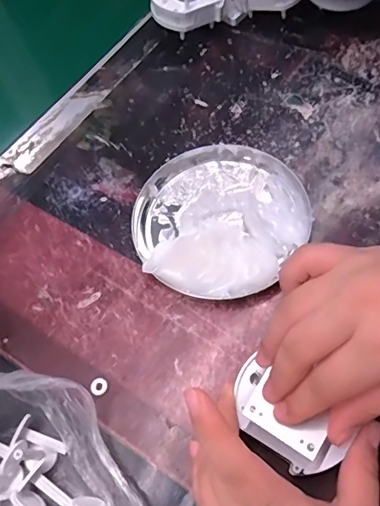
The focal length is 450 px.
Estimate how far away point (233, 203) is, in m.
0.320
